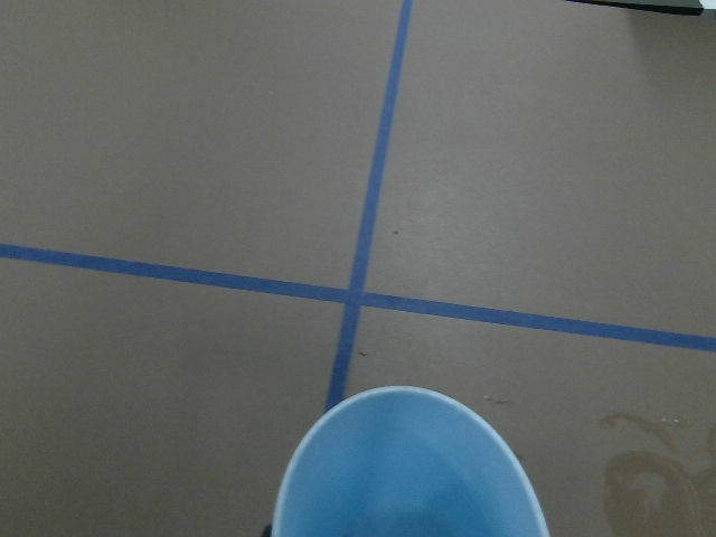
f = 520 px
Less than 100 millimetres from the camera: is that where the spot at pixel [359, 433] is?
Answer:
No
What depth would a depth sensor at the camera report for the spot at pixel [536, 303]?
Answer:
Around 332 millimetres.
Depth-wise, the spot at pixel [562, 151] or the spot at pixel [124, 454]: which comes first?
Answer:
That's the spot at pixel [124, 454].
